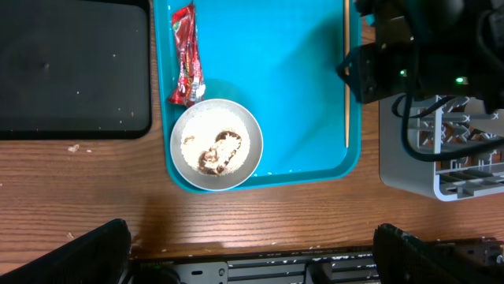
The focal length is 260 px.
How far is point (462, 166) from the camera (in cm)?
43.8
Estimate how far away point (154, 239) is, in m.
0.371
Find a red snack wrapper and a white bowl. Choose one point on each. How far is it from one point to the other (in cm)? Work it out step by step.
Red snack wrapper: at (187, 94), depth ≈ 32.8 cm
White bowl: at (205, 181), depth ≈ 34.6 cm
Difference in the image plane ≈ 11.7 cm
Depth difference = 34.6 − 32.8 = 1.8 cm
Distance = √(difference in the image plane² + depth difference²) = √(11.7² + 1.8²) = 11.8 cm
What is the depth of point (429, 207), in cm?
47.6
